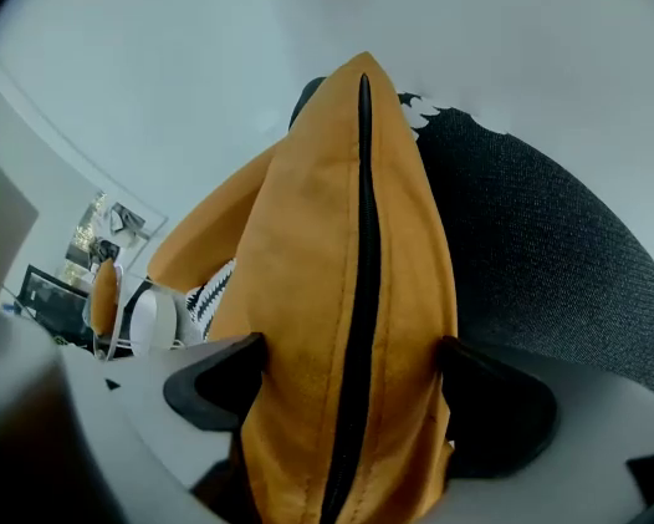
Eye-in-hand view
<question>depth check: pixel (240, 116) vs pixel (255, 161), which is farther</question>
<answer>pixel (240, 116)</answer>
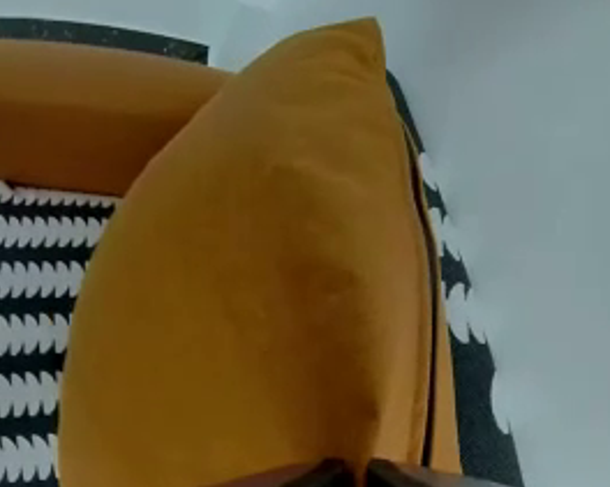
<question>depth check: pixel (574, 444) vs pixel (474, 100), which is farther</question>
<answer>pixel (474, 100)</answer>
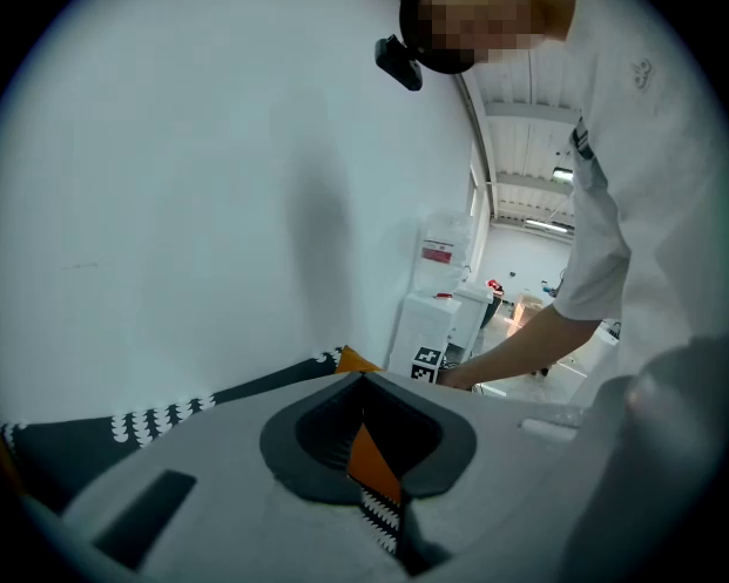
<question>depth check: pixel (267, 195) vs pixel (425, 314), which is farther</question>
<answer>pixel (425, 314)</answer>
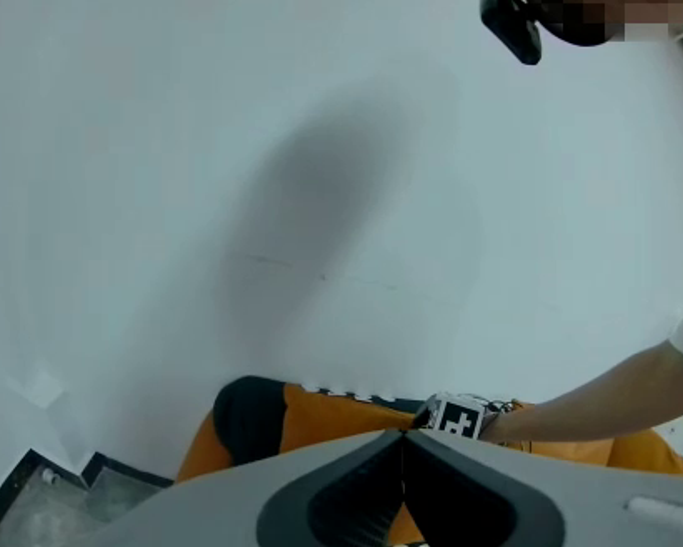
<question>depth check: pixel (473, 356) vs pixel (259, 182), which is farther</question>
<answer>pixel (473, 356)</answer>
